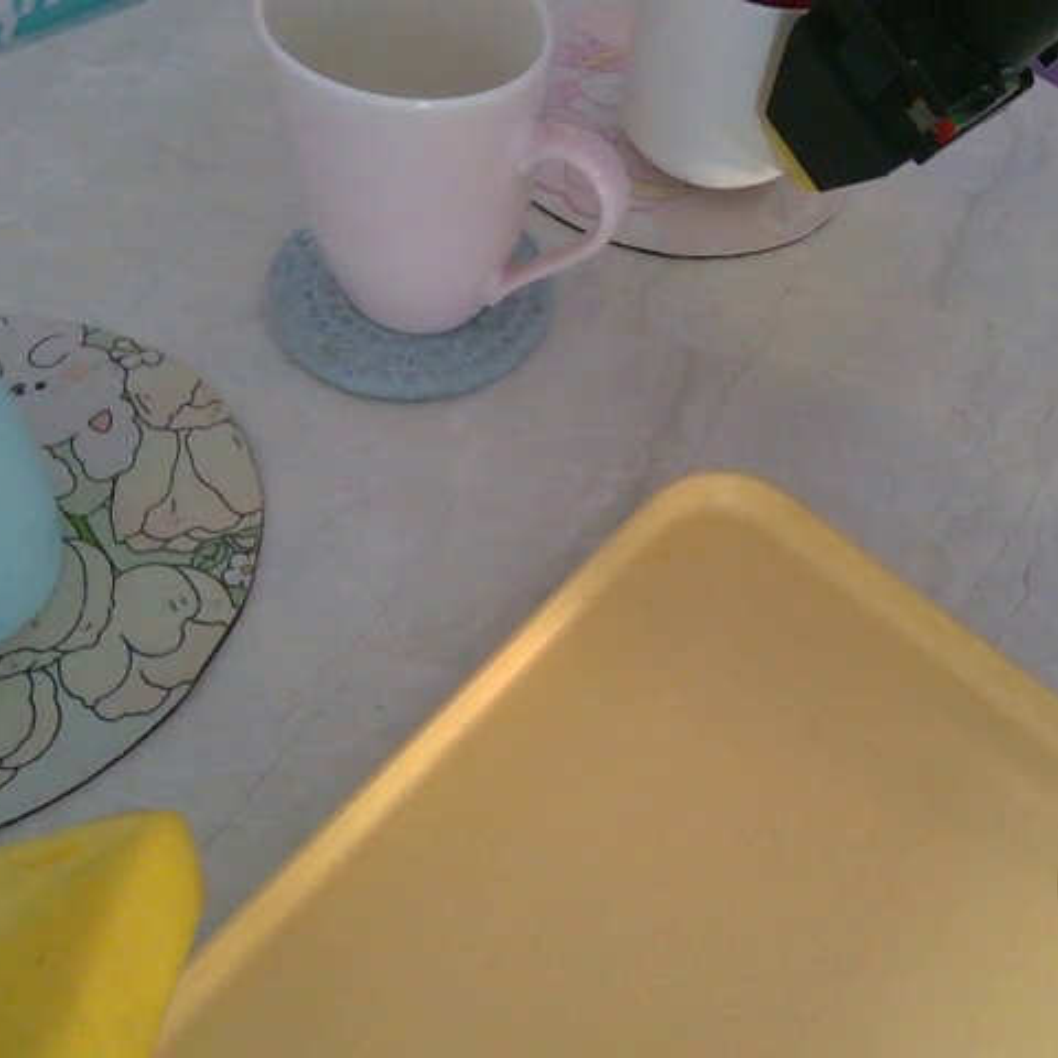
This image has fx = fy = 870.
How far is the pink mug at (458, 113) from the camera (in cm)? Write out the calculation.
True span ≈ 8.1 cm
Edges: (302, 190), (548, 70)
Span in pixels = √((548 − 302)² + (190 − 70)²) = 274 px
Depth = focal length × true span / span in pixels = 870 × 8.1 / 274 = 25.7 cm
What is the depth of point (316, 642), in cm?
25.8
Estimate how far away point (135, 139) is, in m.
0.351
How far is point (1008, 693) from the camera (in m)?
0.278
